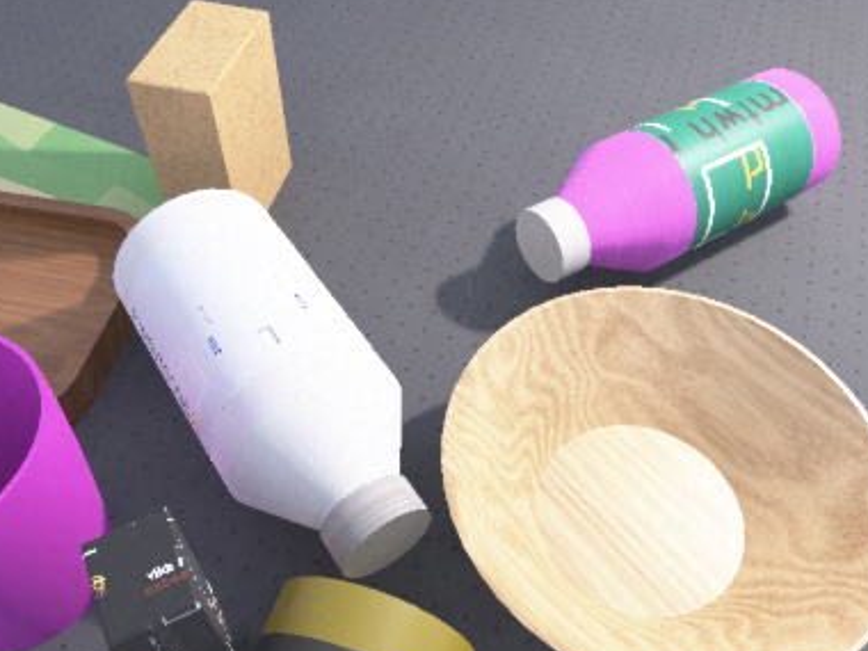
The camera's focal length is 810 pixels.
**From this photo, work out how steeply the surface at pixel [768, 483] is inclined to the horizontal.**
~49 degrees

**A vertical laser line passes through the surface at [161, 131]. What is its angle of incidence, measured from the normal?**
~90 degrees

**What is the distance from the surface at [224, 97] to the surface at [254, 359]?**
~112 mm

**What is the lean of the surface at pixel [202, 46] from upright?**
~90 degrees

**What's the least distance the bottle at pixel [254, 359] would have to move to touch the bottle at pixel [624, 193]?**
~81 mm

